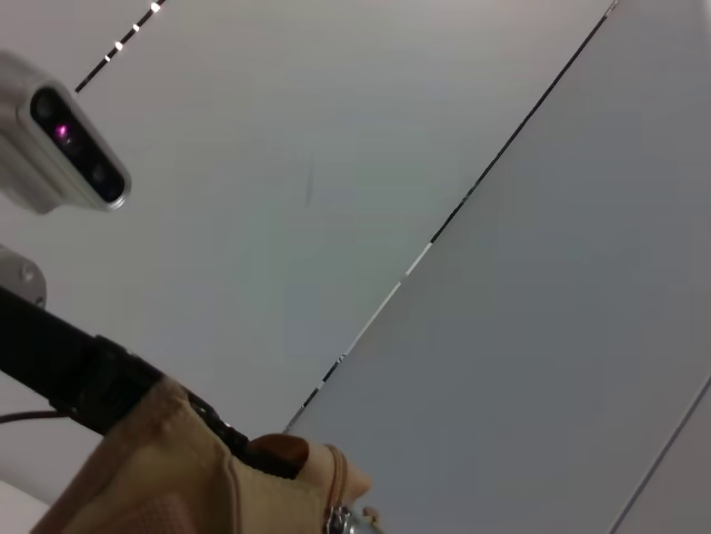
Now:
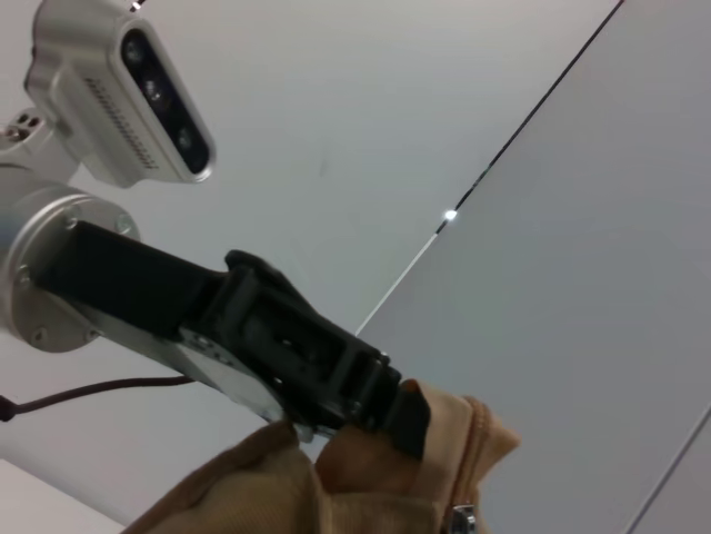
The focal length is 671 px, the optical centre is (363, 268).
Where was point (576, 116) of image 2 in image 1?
[566, 124]
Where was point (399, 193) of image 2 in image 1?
[393, 203]
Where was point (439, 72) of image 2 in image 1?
[430, 84]
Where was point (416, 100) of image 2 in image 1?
[407, 112]
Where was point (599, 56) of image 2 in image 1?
[589, 64]
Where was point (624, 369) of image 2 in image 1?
[614, 374]
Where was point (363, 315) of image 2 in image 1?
[361, 325]
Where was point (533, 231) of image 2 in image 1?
[525, 239]
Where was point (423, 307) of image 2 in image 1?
[418, 316]
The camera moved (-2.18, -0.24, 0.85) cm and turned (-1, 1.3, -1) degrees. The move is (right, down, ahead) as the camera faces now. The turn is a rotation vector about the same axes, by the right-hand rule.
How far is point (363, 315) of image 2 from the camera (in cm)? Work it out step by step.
In image 1: (361, 325)
Lens distortion: small
Without the rotation = (361, 325) rotated by (1, -1.3, 1) degrees = (345, 313)
Parallax in x = 345 - 363 = -18 px
Pixels from centre = 345 - 363 = -18 px
Depth = (focal length * move right - pixels from centre * move ahead) / parallax = (671 * (-2.18) - (-18) * 0.85) / (-18) = (-1462.78 - (-15.3)) / (-18) = -1447.48 / (-18) = 80.4 cm
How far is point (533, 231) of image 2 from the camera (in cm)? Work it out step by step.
In image 1: (525, 239)
Lens distortion: small
Without the rotation = (525, 239) rotated by (1, -1.3, 1) degrees = (510, 230)
Parallax in x = 510 - 533 = -23 px
Pixels from centre = 510 - 363 = 147 px
Depth = (focal length * move right - pixels from centre * move ahead) / parallax = (671 * (-2.18) - 147 * 0.85) / (-23) = (-1462.78 - 124.95) / (-23) = -1587.73 / (-23) = 69.0 cm
